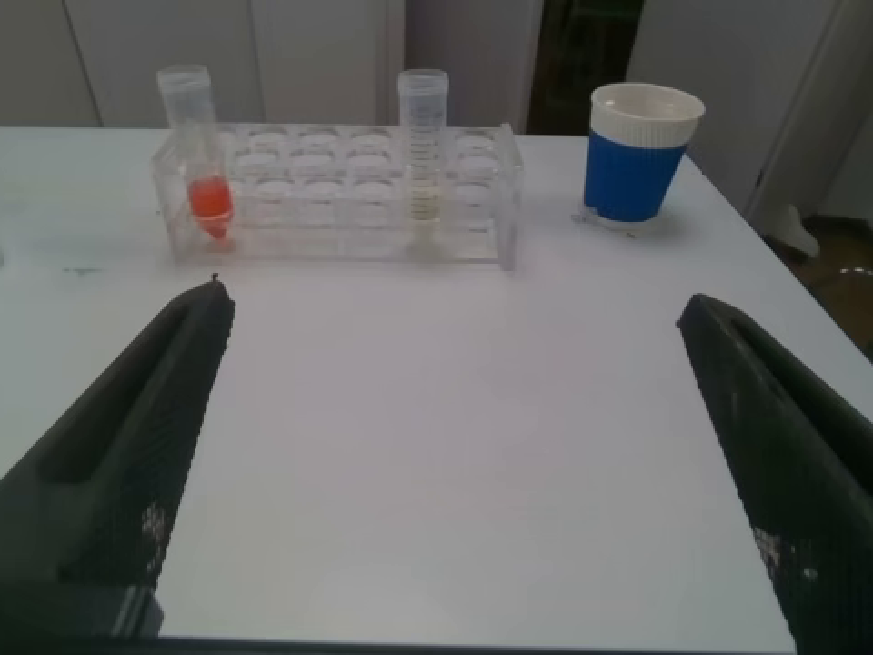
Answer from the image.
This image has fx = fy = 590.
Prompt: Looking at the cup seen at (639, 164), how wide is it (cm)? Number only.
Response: 6.3

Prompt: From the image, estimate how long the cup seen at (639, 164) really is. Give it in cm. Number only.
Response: 10.6

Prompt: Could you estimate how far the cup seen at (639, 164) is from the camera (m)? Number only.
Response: 0.420

